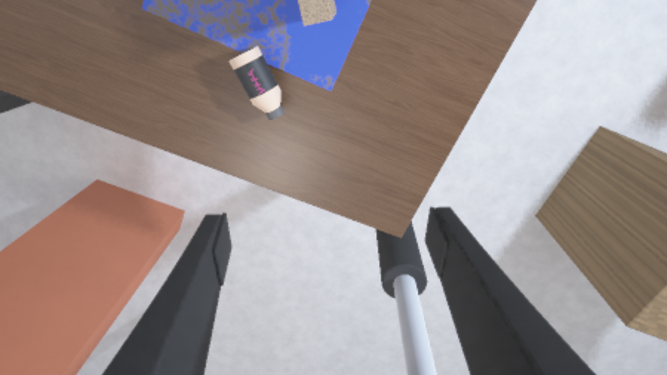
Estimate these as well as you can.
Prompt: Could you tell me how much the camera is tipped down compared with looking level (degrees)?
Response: 62

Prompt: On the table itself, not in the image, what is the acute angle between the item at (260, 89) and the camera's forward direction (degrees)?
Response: 29

